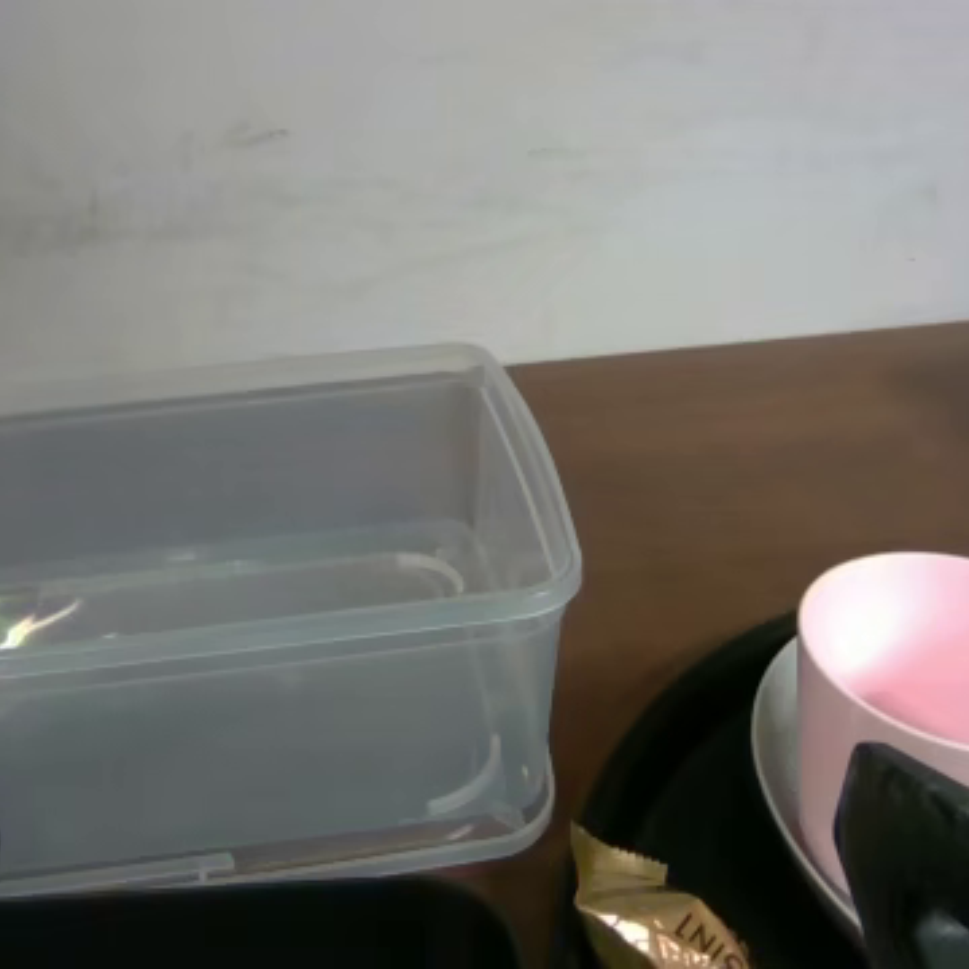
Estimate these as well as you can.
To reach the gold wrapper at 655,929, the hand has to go right.
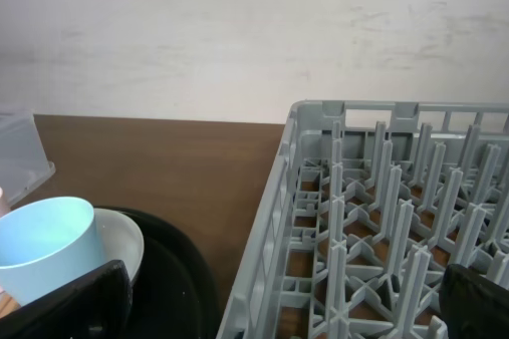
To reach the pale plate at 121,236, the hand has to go left.
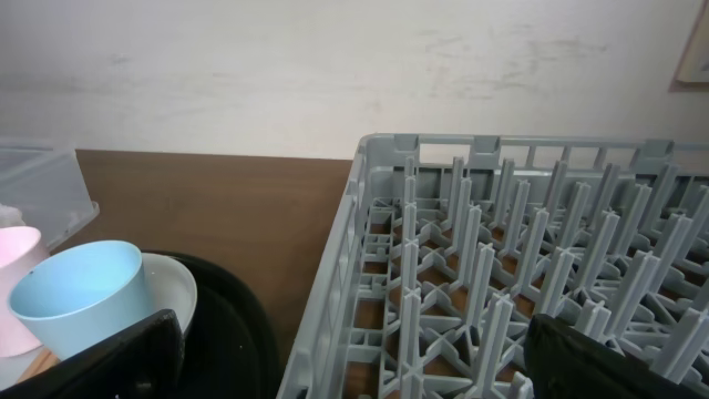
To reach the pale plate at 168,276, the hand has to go left.
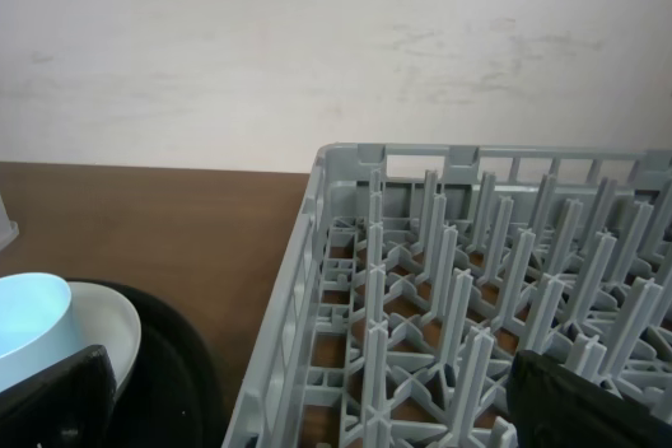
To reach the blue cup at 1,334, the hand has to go left.
